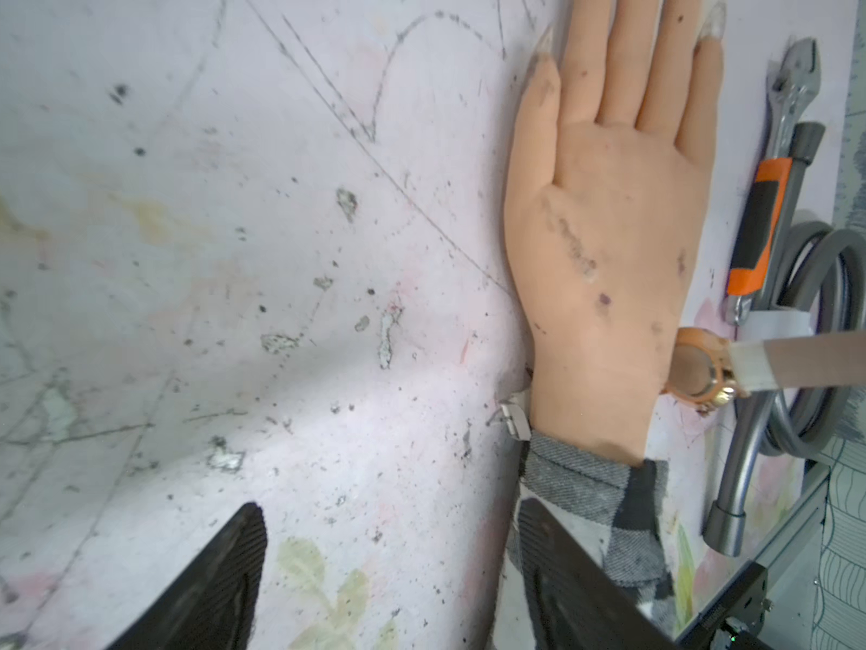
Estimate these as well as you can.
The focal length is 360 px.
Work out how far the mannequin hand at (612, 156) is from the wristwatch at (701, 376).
104 mm

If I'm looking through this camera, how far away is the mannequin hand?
147 mm

